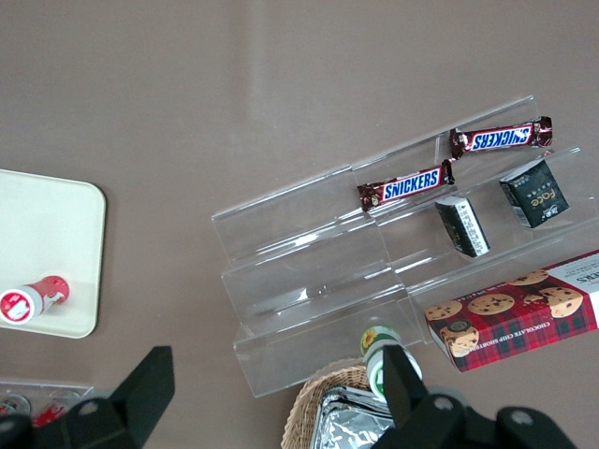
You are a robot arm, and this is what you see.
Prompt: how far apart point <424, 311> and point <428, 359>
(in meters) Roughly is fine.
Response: It comes to 0.15 m.

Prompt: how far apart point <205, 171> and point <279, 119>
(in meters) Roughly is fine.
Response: It comes to 0.14 m.

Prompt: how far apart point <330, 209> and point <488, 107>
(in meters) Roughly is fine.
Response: It comes to 0.28 m.

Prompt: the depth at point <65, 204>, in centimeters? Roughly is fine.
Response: I'd estimate 58 cm.

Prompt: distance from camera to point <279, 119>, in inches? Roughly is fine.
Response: The depth is 22 in.

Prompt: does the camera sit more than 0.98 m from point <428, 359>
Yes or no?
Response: No.

